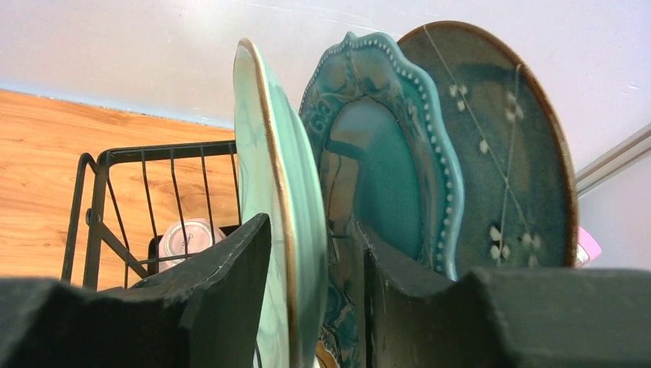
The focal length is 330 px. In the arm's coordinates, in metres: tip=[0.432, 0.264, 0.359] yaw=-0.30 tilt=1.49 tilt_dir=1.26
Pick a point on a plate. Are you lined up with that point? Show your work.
Plate: pixel (299, 277)
Going straight down, the gripper lands at: (275, 343)
Error right in the picture ≈ -0.005 m, ignoring height (the point only appears right of the landing spot because of the viewpoint)
Error up in the picture ≈ -0.034 m, ignoring height (the point only appears above the landing spot because of the viewpoint)
Picture right, in the arm's axes = (cos(yaw), sin(yaw)) = (cos(-0.30), sin(-0.30)) = (0.955, -0.296)
Picture up, in the arm's axes = (-sin(yaw), cos(yaw)) = (0.296, 0.955)
Move = error right × picture right + error up × picture up = -0.005 × (0.955, -0.296) + (-0.034) × (0.296, 0.955) = (-0.015, -0.031) m
Goal = tip + move = (0.432, 0.264) + (-0.015, -0.031) = (0.417, 0.233) m
Distance to move = √((-0.015)² + (-0.031)²) = 0.034 m
Lined up (within 0.02 m)? 0.034 ≥ 0.02, so no
